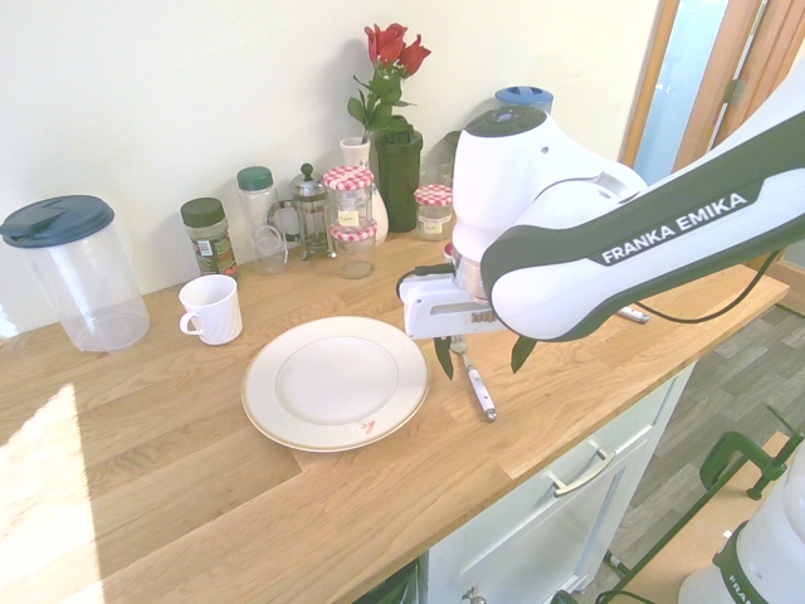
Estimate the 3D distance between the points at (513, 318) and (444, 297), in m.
0.163
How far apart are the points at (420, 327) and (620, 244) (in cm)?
28.9
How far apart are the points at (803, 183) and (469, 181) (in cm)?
23.3
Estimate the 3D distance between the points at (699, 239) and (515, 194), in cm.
16.5
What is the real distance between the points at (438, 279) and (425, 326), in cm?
6.1
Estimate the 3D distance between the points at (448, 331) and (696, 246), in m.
0.314
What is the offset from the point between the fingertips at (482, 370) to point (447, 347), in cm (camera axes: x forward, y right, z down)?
-5.3, -5.2, -3.5
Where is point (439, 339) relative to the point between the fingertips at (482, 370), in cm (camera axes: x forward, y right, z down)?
-6.6, -6.2, -4.7
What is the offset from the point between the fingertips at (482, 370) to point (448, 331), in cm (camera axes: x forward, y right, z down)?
-8.5, -5.3, -5.7
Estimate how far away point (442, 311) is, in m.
0.551
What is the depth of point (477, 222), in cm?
44.6
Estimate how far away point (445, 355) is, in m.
0.612
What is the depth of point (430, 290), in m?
0.528
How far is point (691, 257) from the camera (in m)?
0.294
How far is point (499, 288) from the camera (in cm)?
36.8
